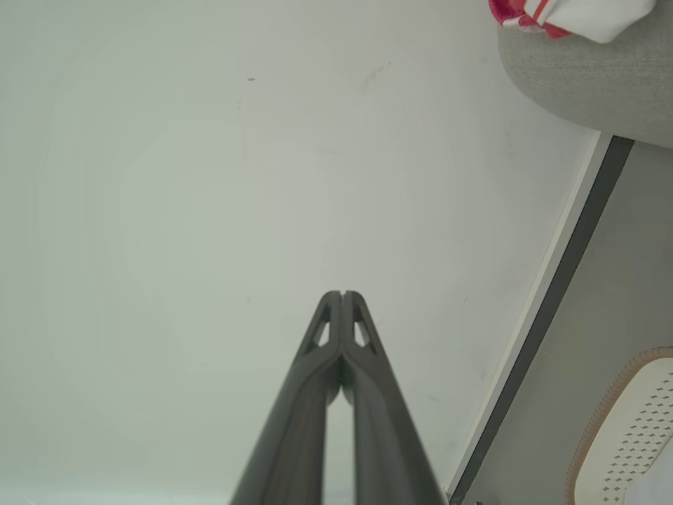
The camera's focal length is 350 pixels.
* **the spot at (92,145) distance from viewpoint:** 512 millimetres
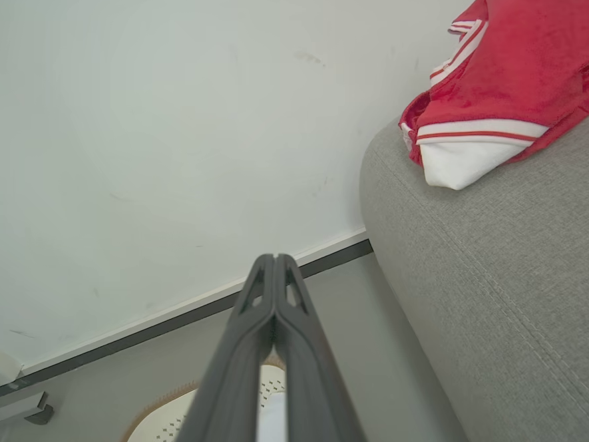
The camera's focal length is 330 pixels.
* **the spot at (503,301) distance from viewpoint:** 220 millimetres
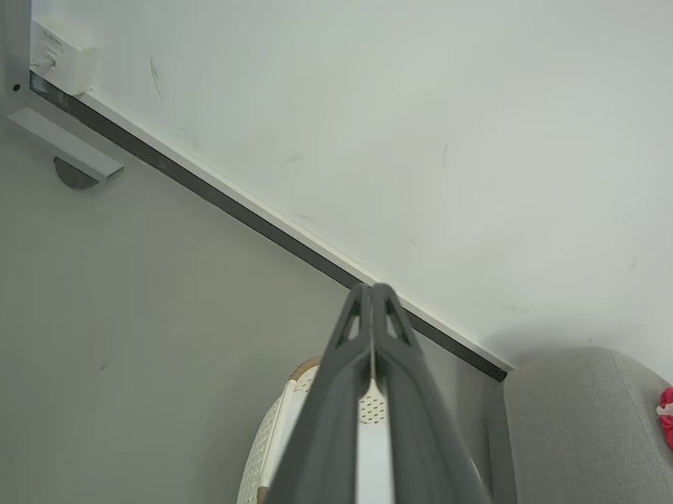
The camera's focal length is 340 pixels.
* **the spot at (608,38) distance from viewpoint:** 433 millimetres
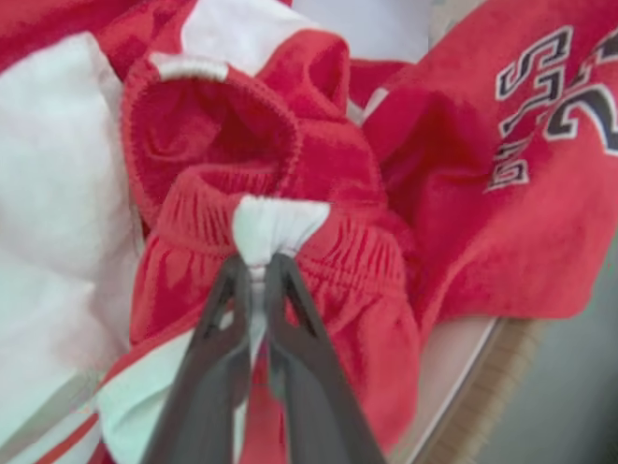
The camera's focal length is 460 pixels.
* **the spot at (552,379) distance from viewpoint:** 405 millimetres
